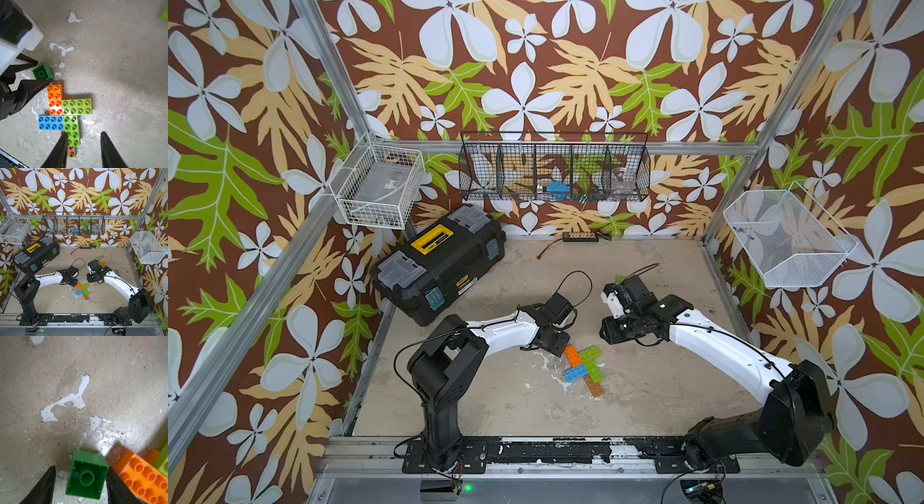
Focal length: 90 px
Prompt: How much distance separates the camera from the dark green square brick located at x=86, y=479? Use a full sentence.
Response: Measured from the camera, the dark green square brick located at x=86, y=479 is 0.09 m away.

